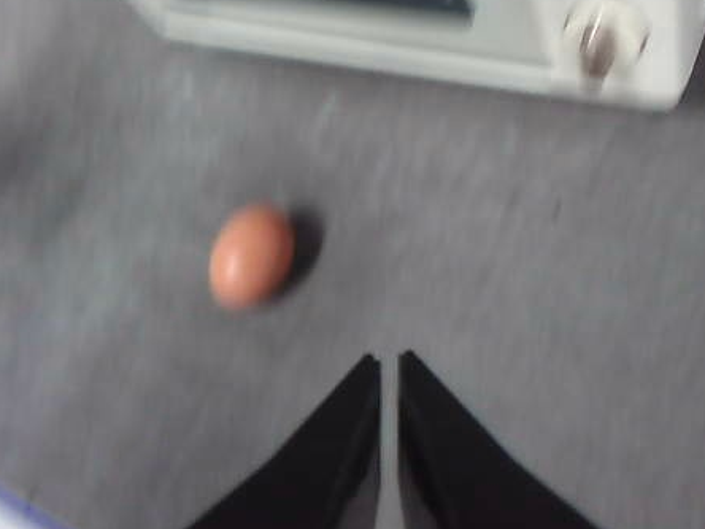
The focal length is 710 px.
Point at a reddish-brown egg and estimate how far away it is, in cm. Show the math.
Position in the image: (251, 253)
Opposite edges: (251, 205), (251, 305)
Size in pixels = 305 − 205 = 100 px
True size ≈ 5.7 cm
Distance from the camera = focal length × true size ÷ size in pixels = 710 × 5.7 ÷ 100 = 40.5 cm
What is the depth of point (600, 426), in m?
0.321
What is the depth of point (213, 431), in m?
0.381
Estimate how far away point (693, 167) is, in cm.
36.4
